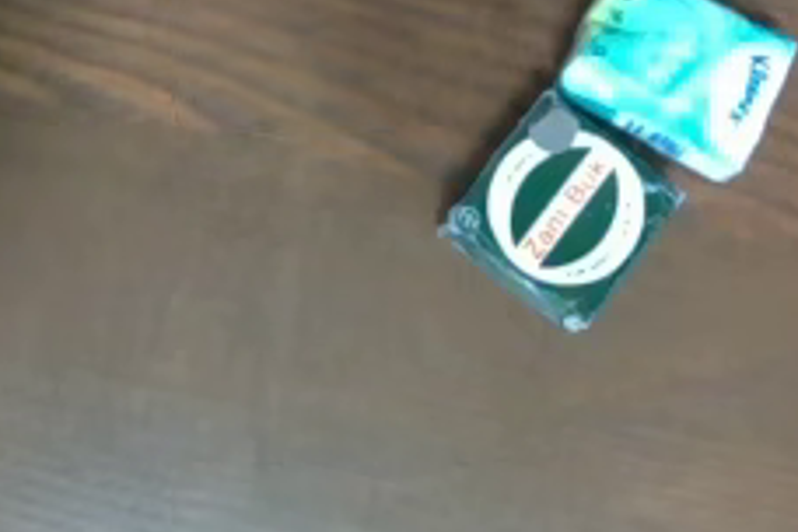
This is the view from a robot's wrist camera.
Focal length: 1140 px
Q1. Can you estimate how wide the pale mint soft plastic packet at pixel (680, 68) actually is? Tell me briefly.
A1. Best guess: 2.8 in.

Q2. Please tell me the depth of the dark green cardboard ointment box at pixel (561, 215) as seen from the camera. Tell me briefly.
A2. About 15.8 in from the camera.

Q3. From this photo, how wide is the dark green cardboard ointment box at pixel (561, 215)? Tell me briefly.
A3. roughly 2.5 in

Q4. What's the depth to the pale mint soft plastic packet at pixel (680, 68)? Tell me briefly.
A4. That's 15.8 in.

